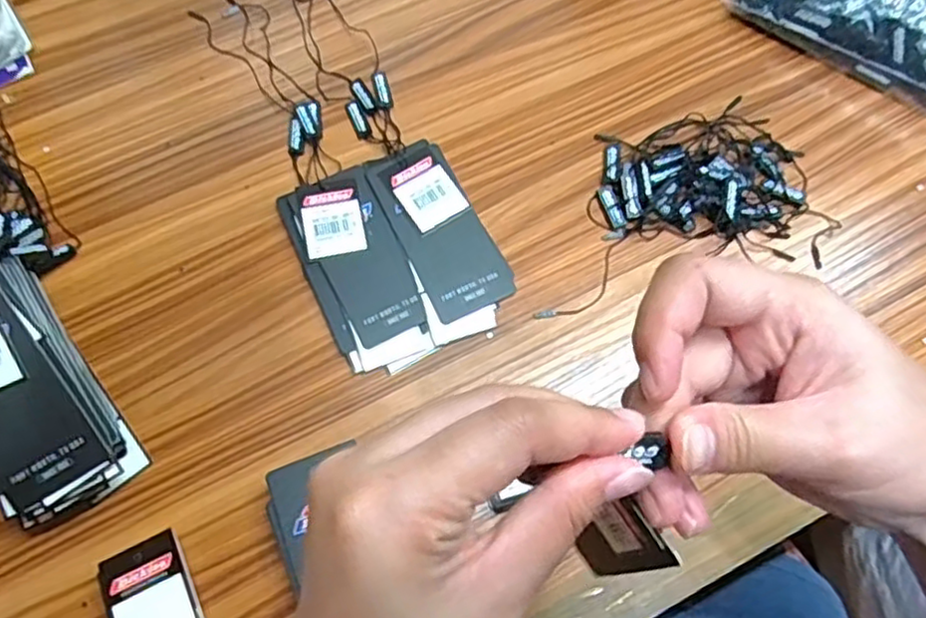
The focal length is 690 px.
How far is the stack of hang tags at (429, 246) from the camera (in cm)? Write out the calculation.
Edge pixels: (401, 150), (487, 313)
Actual size: about 11.0 cm
Apparent size = sqrt((487 - 401)^2 + (313 - 150)^2) = 184 px
Distance = focal length * actual size / apparent size = 690 * 11.0 / 184 = 41.2 cm
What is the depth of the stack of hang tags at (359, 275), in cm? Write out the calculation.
Edge pixels: (316, 184), (399, 362)
Actual size: about 11.5 cm
Apparent size = sqrt((399 - 316)^2 + (362 - 184)^2) = 196 px
Distance = focal length * actual size / apparent size = 690 * 11.5 / 196 = 40.5 cm
